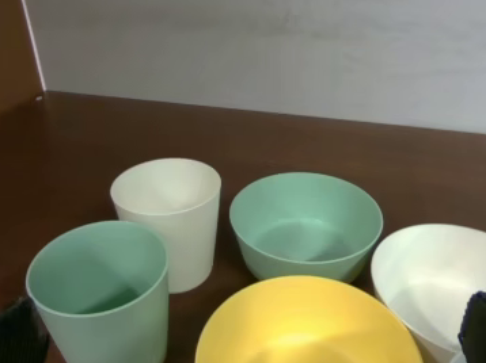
To bring the fingertips to the yellow bowl @ column 306, row 346, the gripper must move 3.2 cm right, 16.1 cm down and 13.5 cm forward.
Compared with the fingertips, the white bowl @ column 439, row 263 sits off to the side by 14.1 cm right.
Lining my fingers up with the teal bowl @ column 306, row 217 takes a sideways move of 4.4 cm right.
